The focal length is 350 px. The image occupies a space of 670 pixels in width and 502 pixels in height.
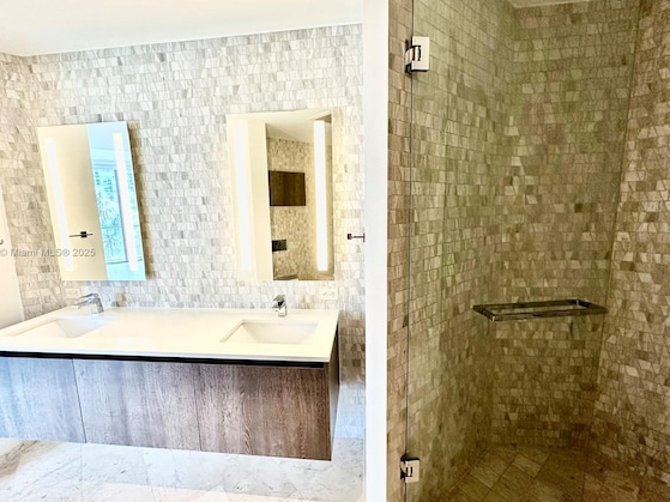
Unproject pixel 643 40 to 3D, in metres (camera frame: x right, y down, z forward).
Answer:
(1.51, -1.03, 1.76)

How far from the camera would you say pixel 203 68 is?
203 centimetres

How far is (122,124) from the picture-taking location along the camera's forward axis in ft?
6.87

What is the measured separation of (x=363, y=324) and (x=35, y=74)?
256 centimetres

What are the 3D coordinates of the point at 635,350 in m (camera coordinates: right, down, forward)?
(1.61, 0.53, 1.92)

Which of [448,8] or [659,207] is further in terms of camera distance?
[659,207]

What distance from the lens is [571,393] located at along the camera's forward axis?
198 centimetres

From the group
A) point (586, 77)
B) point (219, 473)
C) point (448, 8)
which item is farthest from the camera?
point (219, 473)

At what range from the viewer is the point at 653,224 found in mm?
1812

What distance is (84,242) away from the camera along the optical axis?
87.9 inches

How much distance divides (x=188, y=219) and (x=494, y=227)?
1.78 meters

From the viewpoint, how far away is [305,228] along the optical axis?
2.10 metres

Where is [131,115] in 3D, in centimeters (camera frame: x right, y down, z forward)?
(-125, -83, 211)

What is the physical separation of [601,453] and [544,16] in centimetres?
240

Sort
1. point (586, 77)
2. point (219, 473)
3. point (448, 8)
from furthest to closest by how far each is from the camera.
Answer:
1. point (219, 473)
2. point (586, 77)
3. point (448, 8)

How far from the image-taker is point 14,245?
2164mm

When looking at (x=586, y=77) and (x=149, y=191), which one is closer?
(x=586, y=77)

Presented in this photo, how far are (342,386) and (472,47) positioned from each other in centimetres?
198

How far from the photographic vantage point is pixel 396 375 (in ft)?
4.89

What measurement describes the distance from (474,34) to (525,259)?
113cm

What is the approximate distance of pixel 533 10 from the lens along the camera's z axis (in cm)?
172

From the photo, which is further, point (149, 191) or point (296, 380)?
point (149, 191)

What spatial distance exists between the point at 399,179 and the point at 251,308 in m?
1.34
